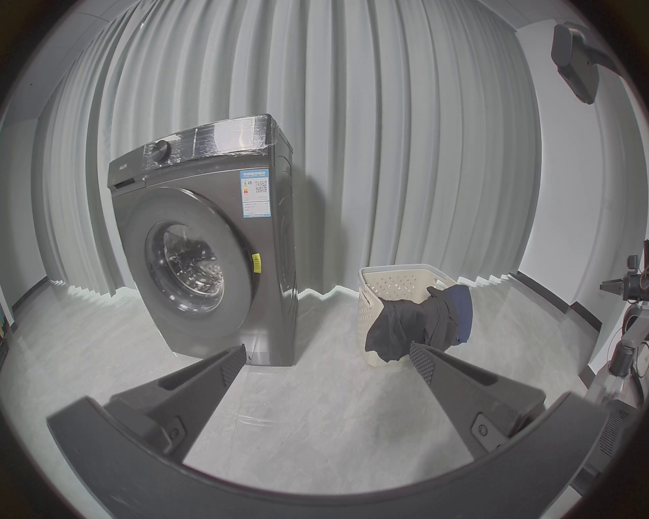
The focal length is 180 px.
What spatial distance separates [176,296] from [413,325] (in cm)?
79.8

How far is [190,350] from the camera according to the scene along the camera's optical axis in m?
0.600

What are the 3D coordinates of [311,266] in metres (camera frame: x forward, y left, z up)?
(1.095, 0.077, -0.046)

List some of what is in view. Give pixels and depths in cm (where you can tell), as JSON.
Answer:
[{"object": "grey washing machine", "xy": [203, 244]}, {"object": "navy blue garment", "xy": [464, 304], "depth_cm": 51.3}, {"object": "cream laundry basket", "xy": [395, 279], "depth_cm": 77.2}, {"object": "dark grey garment", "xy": [401, 327], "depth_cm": 47.1}]

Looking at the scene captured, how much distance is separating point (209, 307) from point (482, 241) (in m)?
1.762

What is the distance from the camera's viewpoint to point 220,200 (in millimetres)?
380

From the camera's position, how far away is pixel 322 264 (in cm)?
103.6

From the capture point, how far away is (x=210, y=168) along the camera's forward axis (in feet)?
1.129

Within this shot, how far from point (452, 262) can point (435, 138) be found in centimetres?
89.2

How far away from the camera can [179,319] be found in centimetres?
50.3

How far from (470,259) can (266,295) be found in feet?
5.056

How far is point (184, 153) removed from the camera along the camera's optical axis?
31.6 cm

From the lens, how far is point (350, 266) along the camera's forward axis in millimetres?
1105

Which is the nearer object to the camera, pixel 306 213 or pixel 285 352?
pixel 285 352

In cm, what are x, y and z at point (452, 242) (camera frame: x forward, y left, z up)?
(113.3, -96.3, 12.7)

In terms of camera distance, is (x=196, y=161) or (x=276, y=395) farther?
(x=276, y=395)

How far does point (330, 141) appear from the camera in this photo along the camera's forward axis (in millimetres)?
773

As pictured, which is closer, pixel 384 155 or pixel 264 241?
pixel 264 241
